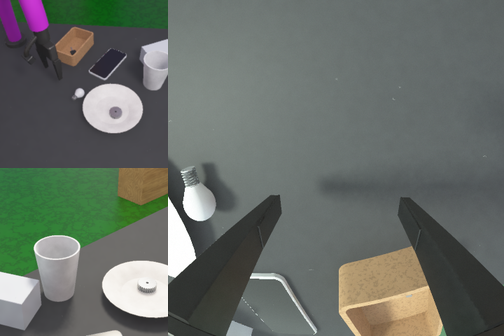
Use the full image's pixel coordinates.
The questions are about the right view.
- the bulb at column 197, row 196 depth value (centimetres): 13
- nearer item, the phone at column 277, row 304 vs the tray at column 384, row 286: tray
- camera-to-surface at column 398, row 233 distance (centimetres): 17
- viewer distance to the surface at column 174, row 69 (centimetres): 12
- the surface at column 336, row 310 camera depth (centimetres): 22
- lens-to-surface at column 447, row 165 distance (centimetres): 14
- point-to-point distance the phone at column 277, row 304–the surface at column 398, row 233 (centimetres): 17
